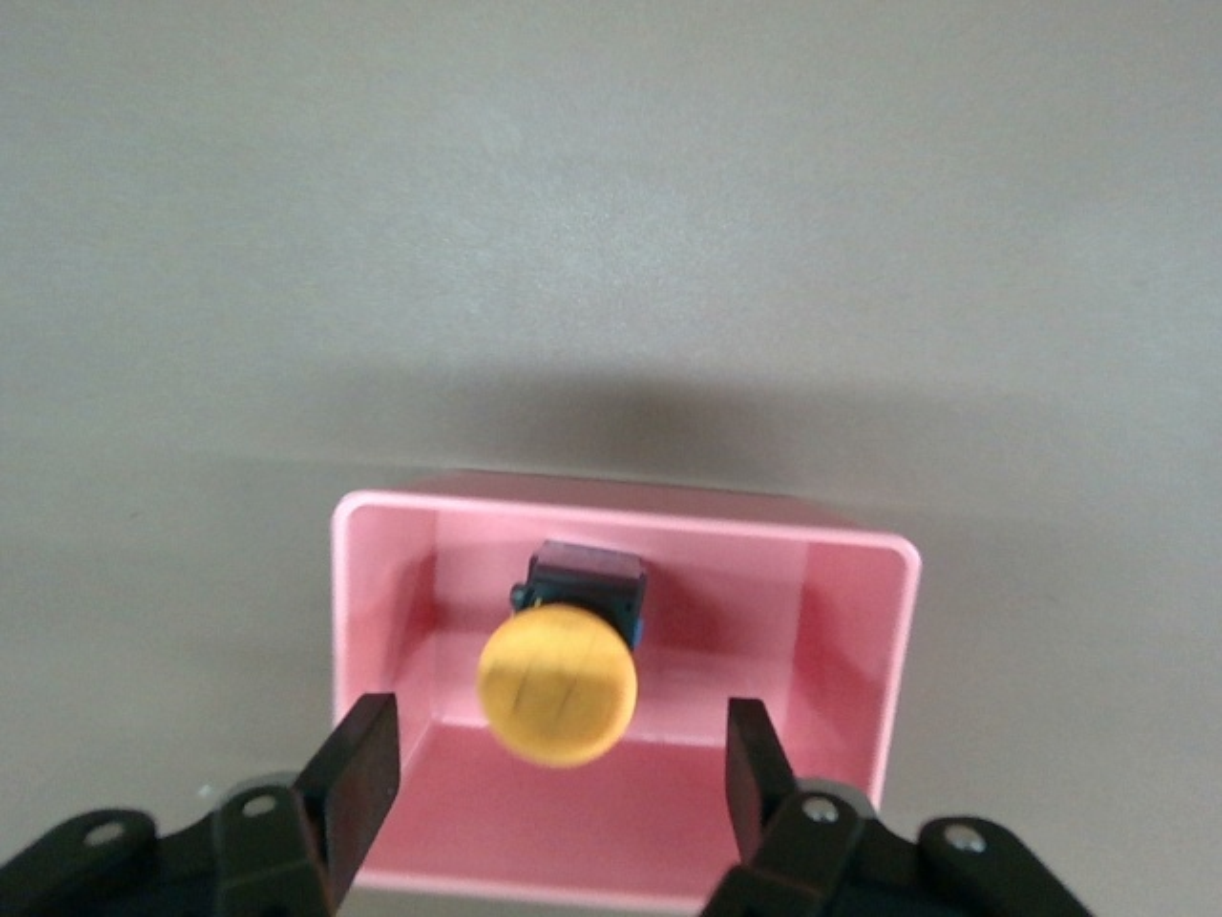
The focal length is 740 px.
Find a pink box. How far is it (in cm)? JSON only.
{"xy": [778, 602], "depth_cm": 25.4}
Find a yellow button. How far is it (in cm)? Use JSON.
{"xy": [558, 673], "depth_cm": 17.2}
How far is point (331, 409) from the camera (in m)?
0.245
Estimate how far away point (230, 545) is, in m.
0.253
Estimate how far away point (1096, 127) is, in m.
0.229
